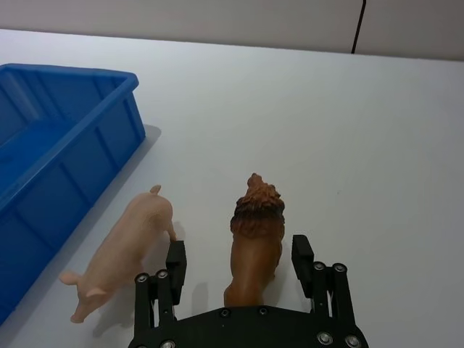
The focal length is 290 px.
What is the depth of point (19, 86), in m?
0.331
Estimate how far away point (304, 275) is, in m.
0.149
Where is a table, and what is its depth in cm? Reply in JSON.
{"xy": [362, 123], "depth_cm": 31.7}
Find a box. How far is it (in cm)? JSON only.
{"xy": [87, 137], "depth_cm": 23.6}
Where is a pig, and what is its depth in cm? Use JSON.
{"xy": [127, 251], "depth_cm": 17.8}
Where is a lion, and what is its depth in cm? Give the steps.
Pixel: (256, 225)
Endpoints: (233, 239), (281, 243)
Apparent size = √((281 − 233)² + (243 − 239)²) = 48 px
True size ≈ 2.8 cm
Depth = focal length × true size / apparent size = 290 × 2.8 / 48 = 16.9 cm
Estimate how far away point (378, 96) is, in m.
0.346
